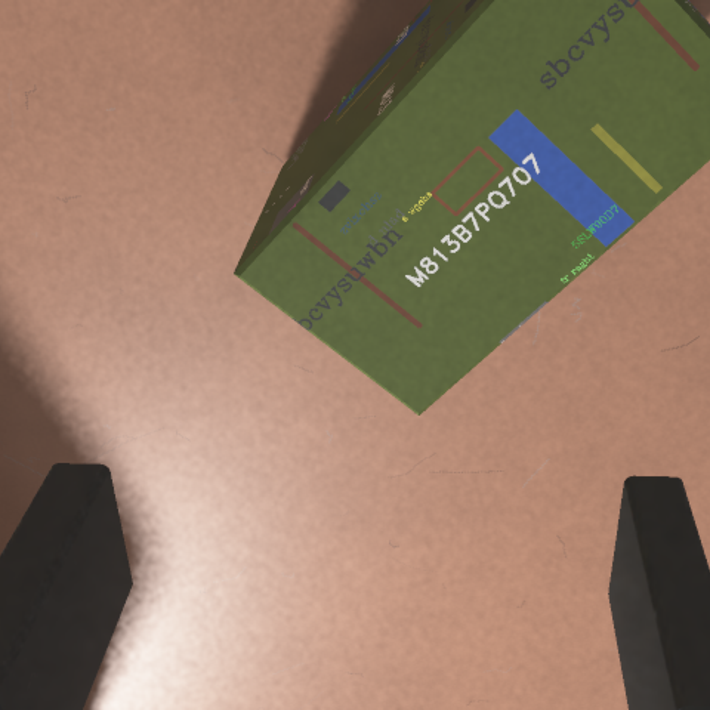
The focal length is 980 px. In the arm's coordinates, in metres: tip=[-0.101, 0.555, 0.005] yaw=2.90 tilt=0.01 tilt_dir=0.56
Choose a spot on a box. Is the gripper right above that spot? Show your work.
Box: pixel (488, 175)
Where the gripper would land: (402, 281)
Gap right in the image ≈ 0.014 m
Gap up in the image ≈ 0.039 m
Image right, in the arm's axes = (cos(yaw), sin(yaw)) = (cos(2.90), sin(2.90)) = (-0.971, 0.239)
Image up, in the arm's axes = (-sin(yaw), cos(yaw)) = (-0.239, -0.971)
Move = gap right * image right + gap up * image up = 0.014 * (-0.971, 0.239) + 0.039 * (-0.239, -0.971) = (-0.023, -0.035) m
Goal = tip + move = (-0.101, 0.555) + (-0.023, -0.035) = (-0.124, 0.520) m
Distance to move = sqrt((-0.023)^2 + (-0.035)^2) = 0.042 m
Lined up (within 0.02 m)? 0.042 >= 0.02, so no
